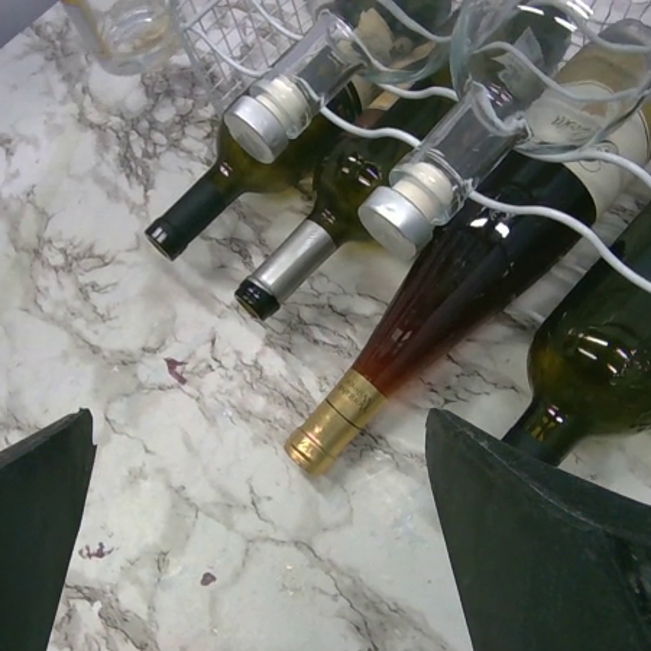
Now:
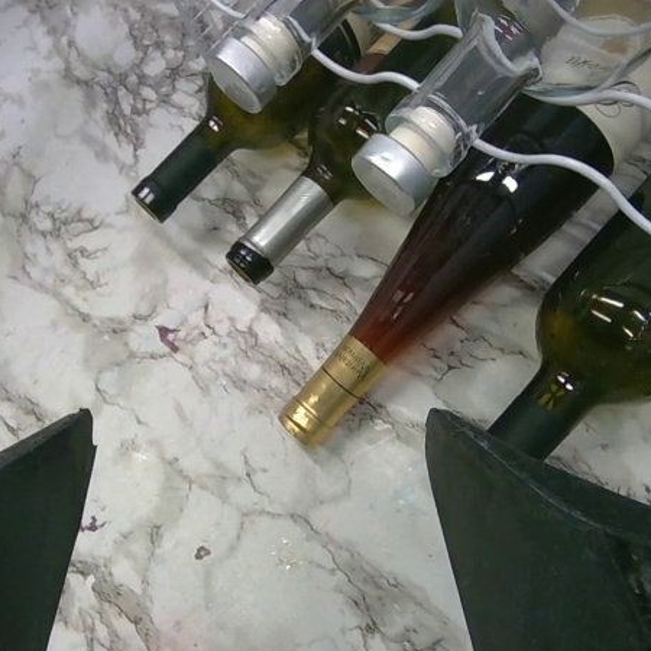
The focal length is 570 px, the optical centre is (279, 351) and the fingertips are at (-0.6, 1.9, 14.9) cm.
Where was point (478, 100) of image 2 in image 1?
[473, 157]
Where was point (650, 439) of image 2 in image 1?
[635, 470]
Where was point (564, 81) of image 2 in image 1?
[550, 140]
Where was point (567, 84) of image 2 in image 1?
[553, 143]
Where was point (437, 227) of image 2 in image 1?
[434, 270]
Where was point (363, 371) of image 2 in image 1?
[365, 403]
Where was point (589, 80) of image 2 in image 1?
[572, 140]
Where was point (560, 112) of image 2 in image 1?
[546, 166]
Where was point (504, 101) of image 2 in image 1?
[496, 158]
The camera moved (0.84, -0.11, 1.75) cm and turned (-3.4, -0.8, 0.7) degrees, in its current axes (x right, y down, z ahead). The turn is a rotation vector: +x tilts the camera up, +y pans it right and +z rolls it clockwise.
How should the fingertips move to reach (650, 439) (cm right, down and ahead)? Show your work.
Match in image 1: (635, 470)
Lens distortion: small
Without the rotation = (635, 470) rotated by (3.4, 0.8, -0.7) degrees = (644, 432)
Parallax in y = 432 - 439 = -7 px, too small to triangulate
Depth ≈ 28.8 cm
Right of the camera ≈ 19.0 cm
Down from the camera ≈ 4.5 cm
From the fingertips = (right, down, depth) - fingertips = (19.0, 4.5, 28.8) - (-0.6, 1.9, 14.9) = (19.6, 2.6, 13.9) cm
Would closing now pinch that exact spot? no
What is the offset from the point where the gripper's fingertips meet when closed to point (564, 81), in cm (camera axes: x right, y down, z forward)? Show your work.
Match in image 1: (550, 140)
Lens distortion: small
Without the rotation = (550, 140) rotated by (3.4, 0.8, -0.7) degrees = (564, 96)
Parallax in y = 96 - 81 = 15 px
Pixels from centre = 96 - 351 = -255 px
Depth = (focal length * move down - pixels from centre * move ahead) / parallax = (570 * (-0.11) - (-255) * 1.75) / 15 = (-62.7 - (-446.25)) / 15 = 383.55 / 15 = 25.6 cm
Right of the camera ≈ 13.1 cm
Down from the camera ≈ -12.3 cm
From the fingertips = (right, down, depth) - fingertips = (13.1, -12.3, 25.6) - (-0.6, 1.9, 14.9) = (13.7, -14.2, 10.7) cm
Would closing now pinch that exact spot? no
